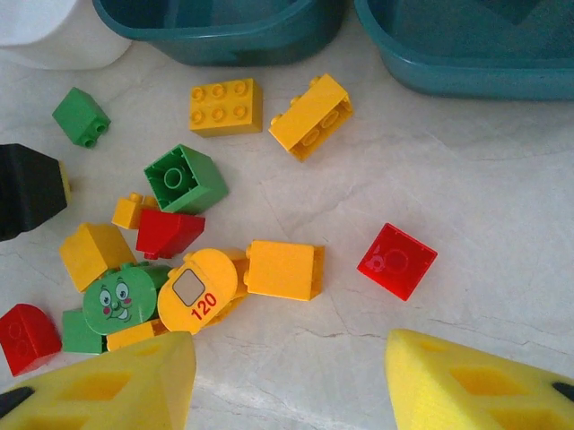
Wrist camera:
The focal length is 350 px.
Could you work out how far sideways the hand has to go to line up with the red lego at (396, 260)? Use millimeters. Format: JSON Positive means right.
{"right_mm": 61}
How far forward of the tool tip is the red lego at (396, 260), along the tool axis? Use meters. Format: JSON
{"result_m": 0.095}
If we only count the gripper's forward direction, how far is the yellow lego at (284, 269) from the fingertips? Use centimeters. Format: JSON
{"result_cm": 10.1}
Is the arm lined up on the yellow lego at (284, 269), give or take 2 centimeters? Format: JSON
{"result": false}
